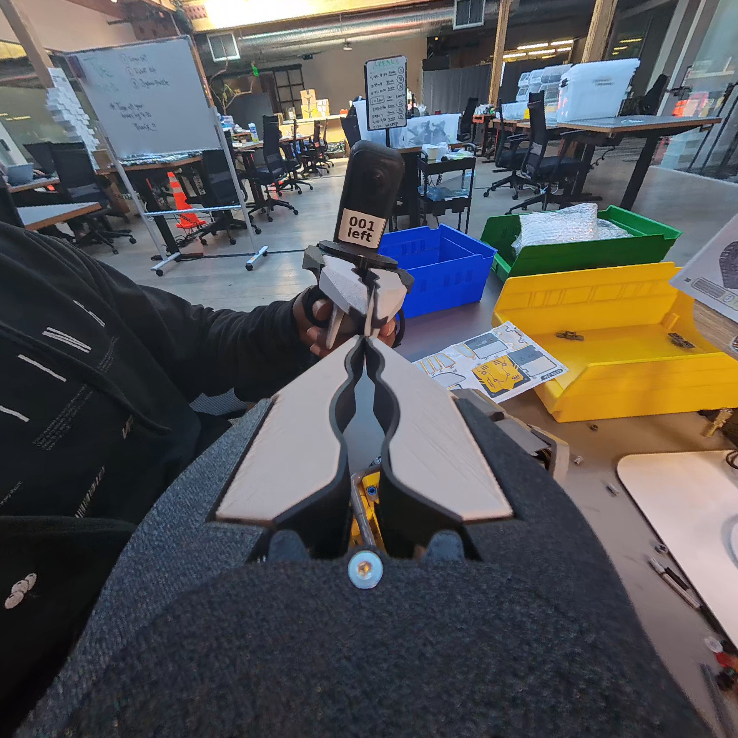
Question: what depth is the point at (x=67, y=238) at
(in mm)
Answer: Roughly 3545 mm from the viewpoint.

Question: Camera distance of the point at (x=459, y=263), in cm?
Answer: Approximately 54.2 cm.

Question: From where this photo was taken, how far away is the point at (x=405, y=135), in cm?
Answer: About 250.4 cm from the camera.

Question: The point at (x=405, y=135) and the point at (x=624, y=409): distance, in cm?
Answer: roughly 288.6 cm

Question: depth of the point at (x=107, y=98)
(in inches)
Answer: About 89.0 in from the camera.

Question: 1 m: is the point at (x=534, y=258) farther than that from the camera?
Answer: No

